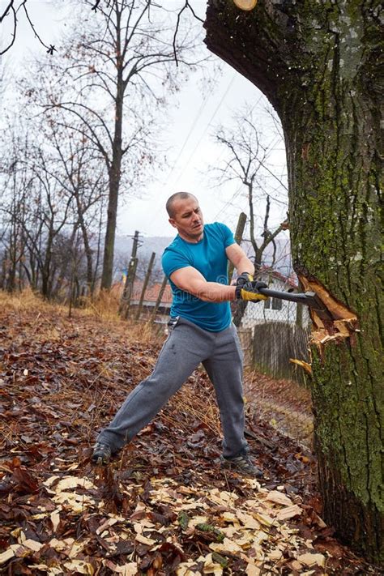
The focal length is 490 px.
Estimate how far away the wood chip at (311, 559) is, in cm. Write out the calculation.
Opposite edges: (297, 559), (325, 561)
Real span ≈ 11.4 cm
Span in the image = √((325 − 297)² + (561 − 559)²) = 28 px
Distance from the camera = focal length × real span ÷ span in the image = 490 × 11.4 ÷ 28 = 199.5 cm
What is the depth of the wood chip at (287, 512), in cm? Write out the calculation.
Opposite edges: (276, 518), (301, 509)
Real span ≈ 13.1 cm
Span in the image = √((301 − 276)² + (518 − 509)²) = 27 px
Distance from the camera = focal length × real span ÷ span in the image = 490 × 13.1 ÷ 27 = 237.7 cm
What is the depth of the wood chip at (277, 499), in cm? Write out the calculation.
Opposite edges: (266, 494), (292, 504)
Real span ≈ 14.6 cm
Span in the image = √((292 − 266)² + (504 − 494)²) = 28 px
Distance from the camera = focal length × real span ÷ span in the image = 490 × 14.6 ÷ 28 = 255.5 cm
